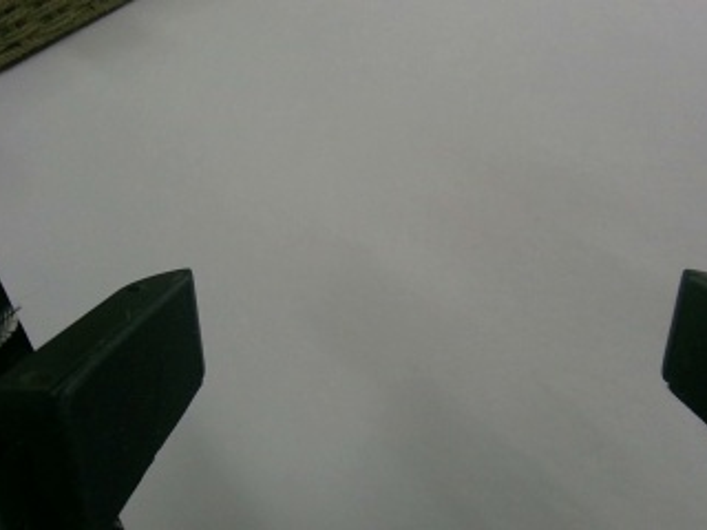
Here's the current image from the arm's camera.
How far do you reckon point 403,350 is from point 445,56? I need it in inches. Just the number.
7.1
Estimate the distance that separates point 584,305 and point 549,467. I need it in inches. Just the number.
2.5
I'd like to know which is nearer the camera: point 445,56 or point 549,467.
point 549,467
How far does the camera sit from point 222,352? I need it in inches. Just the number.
8.2
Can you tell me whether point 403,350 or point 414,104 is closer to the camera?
point 403,350
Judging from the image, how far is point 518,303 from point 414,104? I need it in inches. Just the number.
5.1
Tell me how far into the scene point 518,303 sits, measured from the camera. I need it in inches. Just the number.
7.5
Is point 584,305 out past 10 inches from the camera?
No
